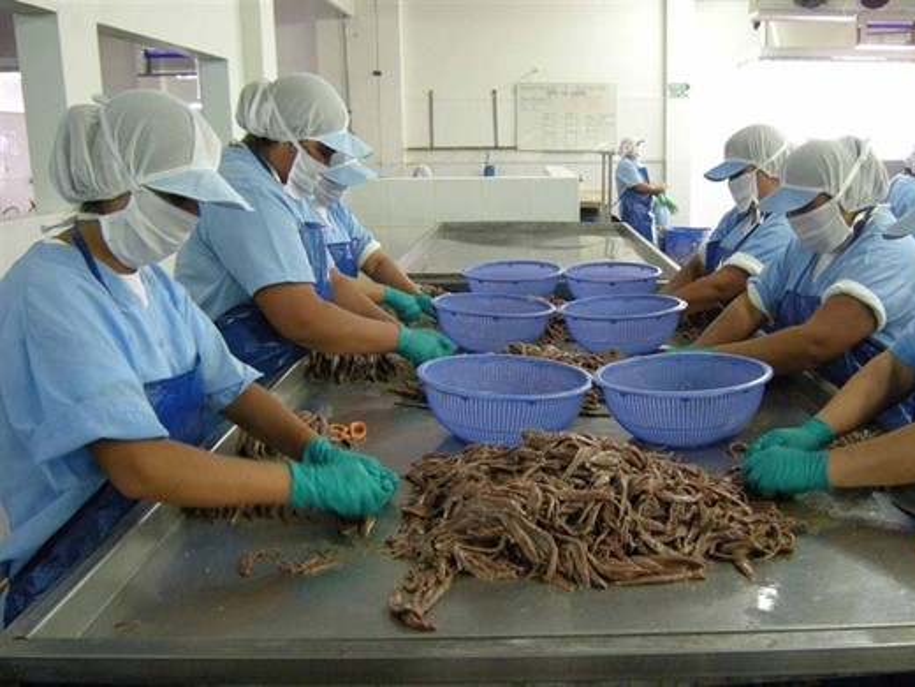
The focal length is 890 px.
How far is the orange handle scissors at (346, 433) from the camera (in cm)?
234.4
